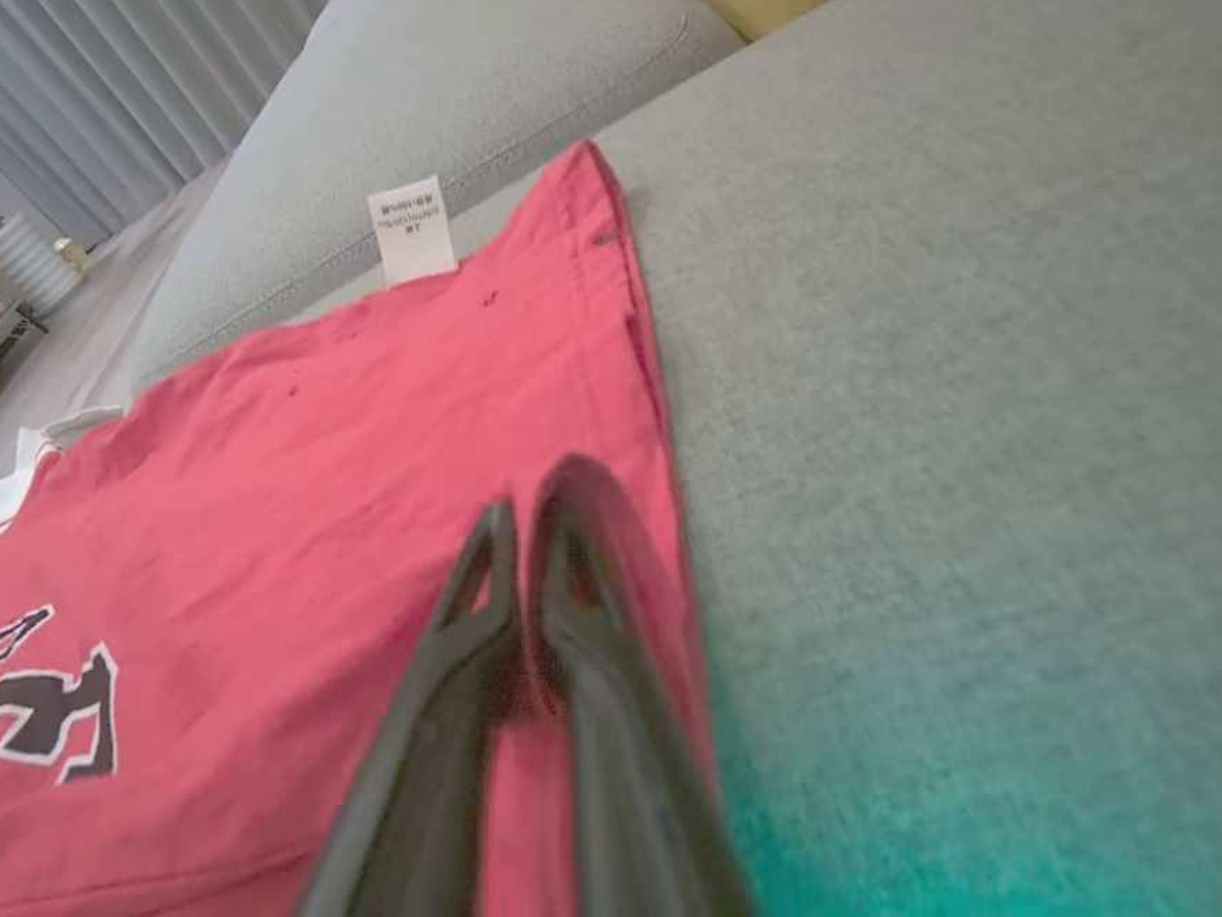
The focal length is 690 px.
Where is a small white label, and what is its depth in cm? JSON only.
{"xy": [405, 206], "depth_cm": 23.6}
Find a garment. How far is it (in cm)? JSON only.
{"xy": [76, 739], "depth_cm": 17.0}
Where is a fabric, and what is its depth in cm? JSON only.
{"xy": [499, 35], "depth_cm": 55.6}
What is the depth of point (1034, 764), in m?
0.082
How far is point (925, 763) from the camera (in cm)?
8.8
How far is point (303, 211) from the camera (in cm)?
52.8
